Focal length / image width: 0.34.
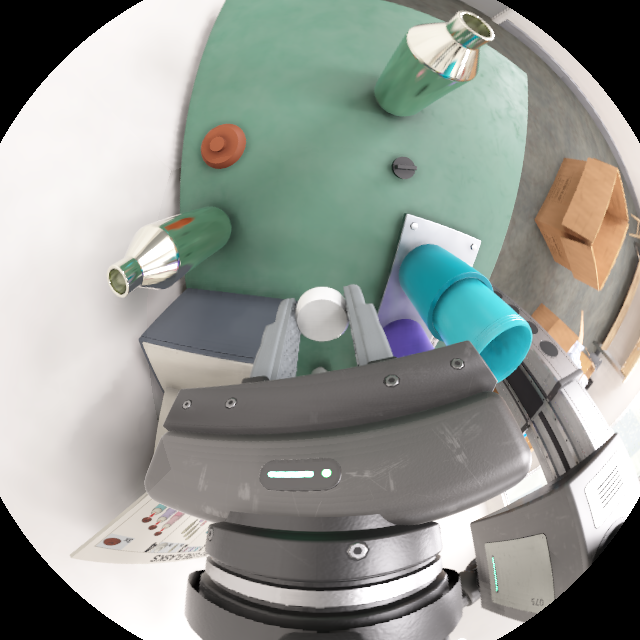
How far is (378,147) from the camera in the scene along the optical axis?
22.4 centimetres

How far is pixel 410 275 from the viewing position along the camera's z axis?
271 millimetres

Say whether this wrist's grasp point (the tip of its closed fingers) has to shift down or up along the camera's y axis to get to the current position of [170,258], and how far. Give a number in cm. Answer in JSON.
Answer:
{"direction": "up", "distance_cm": 4.3}

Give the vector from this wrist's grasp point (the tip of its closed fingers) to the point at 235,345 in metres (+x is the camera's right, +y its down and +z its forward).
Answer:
(-0.102, 0.041, 0.095)

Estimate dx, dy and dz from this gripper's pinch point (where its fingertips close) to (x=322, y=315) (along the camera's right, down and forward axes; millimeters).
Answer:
(0, 8, -19)

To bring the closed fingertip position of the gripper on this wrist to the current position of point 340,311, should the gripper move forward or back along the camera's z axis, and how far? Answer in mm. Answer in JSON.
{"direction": "back", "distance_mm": 21}

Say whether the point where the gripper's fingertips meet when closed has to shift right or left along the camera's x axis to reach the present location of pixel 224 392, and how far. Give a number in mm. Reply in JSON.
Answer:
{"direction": "left", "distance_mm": 34}

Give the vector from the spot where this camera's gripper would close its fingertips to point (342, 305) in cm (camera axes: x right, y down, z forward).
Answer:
(1.2, 0.2, -2.2)

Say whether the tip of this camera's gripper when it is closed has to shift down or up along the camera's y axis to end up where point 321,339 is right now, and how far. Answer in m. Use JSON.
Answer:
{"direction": "down", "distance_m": 0.024}

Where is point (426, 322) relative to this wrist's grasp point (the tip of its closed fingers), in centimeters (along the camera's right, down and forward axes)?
(12.1, 1.4, 8.1)

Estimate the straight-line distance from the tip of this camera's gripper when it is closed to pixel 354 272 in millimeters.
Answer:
194

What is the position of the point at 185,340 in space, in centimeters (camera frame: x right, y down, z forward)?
(-16.6, 2.5, 23.7)

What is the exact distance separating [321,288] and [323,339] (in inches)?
1.30

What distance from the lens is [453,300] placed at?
0.19 meters

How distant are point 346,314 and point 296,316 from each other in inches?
1.20

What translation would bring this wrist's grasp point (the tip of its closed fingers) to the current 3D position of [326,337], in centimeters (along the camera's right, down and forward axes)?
(0.3, 2.2, -1.0)

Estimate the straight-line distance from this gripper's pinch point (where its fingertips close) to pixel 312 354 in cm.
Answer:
28.2

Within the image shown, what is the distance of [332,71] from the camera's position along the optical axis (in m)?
0.16

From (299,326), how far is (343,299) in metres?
0.03

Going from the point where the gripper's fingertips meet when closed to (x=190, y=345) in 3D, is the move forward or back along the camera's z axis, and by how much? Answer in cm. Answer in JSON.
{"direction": "forward", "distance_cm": 8.0}
